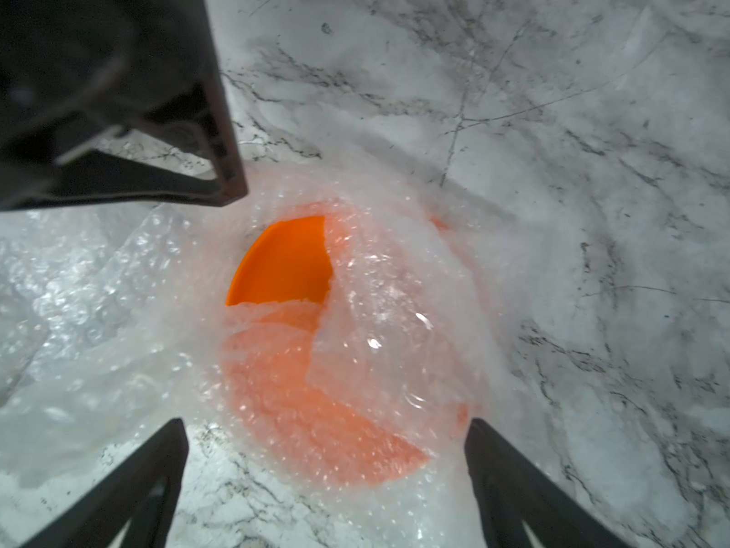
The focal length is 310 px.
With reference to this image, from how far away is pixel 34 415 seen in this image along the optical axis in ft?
0.511

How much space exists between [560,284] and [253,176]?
0.695 feet

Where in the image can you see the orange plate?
(284,265)

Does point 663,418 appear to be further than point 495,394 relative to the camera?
Yes

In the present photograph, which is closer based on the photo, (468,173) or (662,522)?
(468,173)

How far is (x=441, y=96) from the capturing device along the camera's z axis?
0.207 m

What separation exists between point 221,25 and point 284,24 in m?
0.040

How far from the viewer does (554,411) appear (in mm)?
221

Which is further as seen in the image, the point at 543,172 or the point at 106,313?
the point at 543,172

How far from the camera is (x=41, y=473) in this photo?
157 millimetres

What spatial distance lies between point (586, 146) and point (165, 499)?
11.29 inches

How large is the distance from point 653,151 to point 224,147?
0.931 ft

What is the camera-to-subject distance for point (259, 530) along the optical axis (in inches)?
7.14

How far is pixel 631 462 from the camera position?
23.2cm

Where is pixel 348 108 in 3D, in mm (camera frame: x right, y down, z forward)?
(-12, -99, 195)

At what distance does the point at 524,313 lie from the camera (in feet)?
0.712

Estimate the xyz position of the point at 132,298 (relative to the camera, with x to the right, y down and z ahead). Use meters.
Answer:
(-0.140, 0.014, 0.168)

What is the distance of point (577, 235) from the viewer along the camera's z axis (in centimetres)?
22.5
